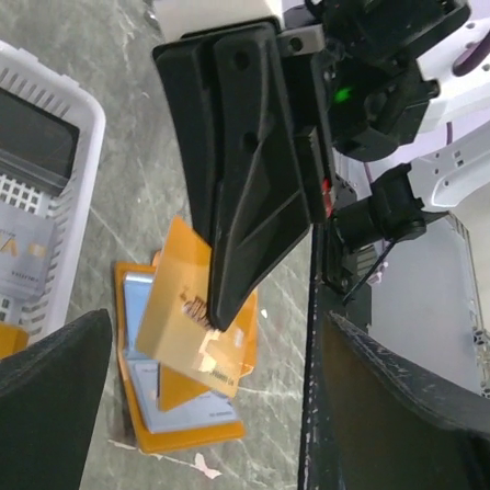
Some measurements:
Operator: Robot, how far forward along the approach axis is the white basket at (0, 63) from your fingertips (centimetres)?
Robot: 25.5 centimetres
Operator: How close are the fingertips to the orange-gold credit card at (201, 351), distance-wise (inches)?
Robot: 2.0 inches
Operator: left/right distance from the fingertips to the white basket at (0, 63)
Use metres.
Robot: left: 0.169 metres
